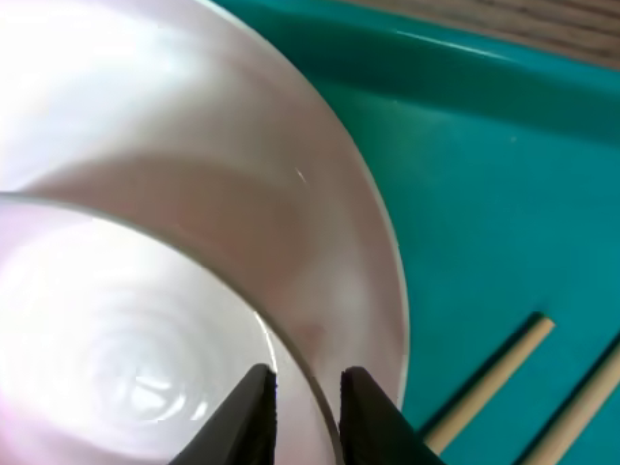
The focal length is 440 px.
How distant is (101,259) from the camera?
0.112m

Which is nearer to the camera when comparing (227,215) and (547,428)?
(227,215)

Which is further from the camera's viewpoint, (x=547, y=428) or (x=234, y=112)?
(x=547, y=428)

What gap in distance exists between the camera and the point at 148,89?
0.354 feet

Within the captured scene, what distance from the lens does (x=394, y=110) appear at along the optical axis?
120 mm

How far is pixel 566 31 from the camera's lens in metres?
0.118

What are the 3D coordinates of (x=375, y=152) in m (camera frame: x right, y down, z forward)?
(0.018, -0.022, 0.123)

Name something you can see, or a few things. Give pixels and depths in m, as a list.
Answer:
- pale-pink bowl (108, 352): 0.119 m
- plate (215, 135): 0.112 m

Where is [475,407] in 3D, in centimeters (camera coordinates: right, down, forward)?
(5.1, 5.4, 13.6)

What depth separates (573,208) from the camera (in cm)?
12.5

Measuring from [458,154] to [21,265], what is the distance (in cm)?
12.0

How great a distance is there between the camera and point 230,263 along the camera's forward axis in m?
0.115

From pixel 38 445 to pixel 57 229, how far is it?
0.064 meters

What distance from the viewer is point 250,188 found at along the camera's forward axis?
115mm

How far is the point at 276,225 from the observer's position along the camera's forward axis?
0.117 metres

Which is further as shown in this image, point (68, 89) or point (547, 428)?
point (547, 428)

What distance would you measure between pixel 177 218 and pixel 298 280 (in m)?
0.035

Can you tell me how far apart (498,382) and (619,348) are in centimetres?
3.8
